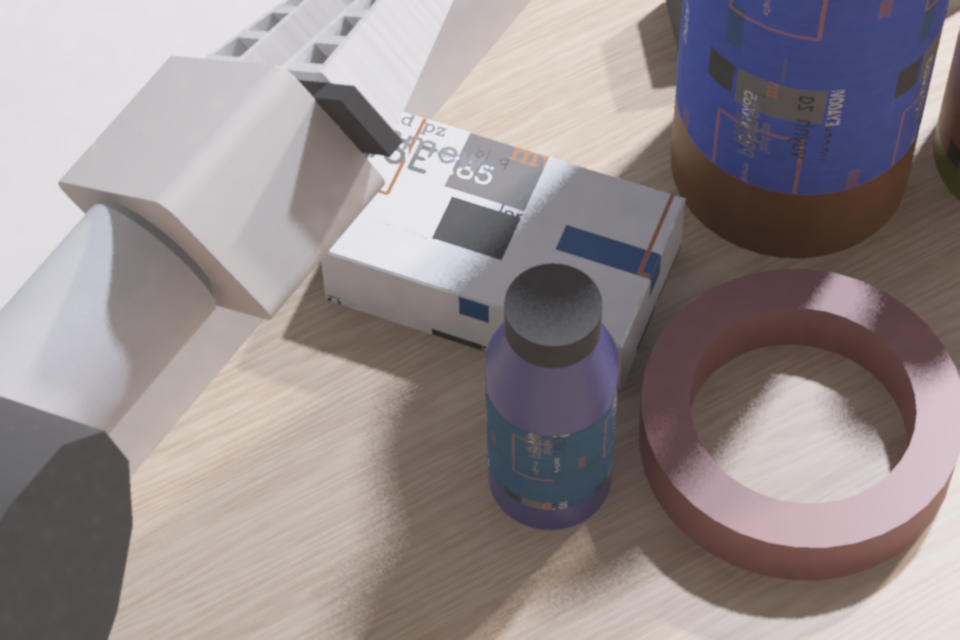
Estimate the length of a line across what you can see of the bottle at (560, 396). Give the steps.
True span ~ 4.1 cm
Edge pixels: (486, 396), (616, 396)
Apparent span = 616 - 486 = 130 px
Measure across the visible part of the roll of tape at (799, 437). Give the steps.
True span ~ 11.1 cm
Edge pixels: (799, 269), (799, 579)
Apparent span = 579 - 269 = 310 px
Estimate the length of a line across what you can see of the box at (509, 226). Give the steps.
True span ~ 7.3 cm
Edge pixels: (471, 346), (533, 152)
Apparent span = sqrt((533 - 471)**2 + (346 - 152)**2) = 204 px
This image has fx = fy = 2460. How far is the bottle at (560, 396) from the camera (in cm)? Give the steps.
Depth = focal length * true span / apparent span = 2460 * 4.1 / 130 = 77.6 cm
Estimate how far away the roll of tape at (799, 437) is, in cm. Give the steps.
Depth = focal length * true span / apparent span = 2460 * 11.1 / 310 = 88.1 cm
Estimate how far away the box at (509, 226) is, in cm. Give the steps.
Depth = focal length * true span / apparent span = 2460 * 7.3 / 204 = 88.0 cm
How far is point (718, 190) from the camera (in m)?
0.87
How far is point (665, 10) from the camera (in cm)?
94.9
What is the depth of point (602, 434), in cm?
78.9
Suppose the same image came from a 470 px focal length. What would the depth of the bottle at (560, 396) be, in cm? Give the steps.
Depth = focal length * true span / apparent span = 470 * 4.1 / 130 = 14.8 cm
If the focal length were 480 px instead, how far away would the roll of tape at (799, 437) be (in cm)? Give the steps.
Depth = focal length * true span / apparent span = 480 * 11.1 / 310 = 17.2 cm
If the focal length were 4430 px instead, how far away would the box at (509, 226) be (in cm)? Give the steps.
Depth = focal length * true span / apparent span = 4430 * 7.3 / 204 = 158.5 cm
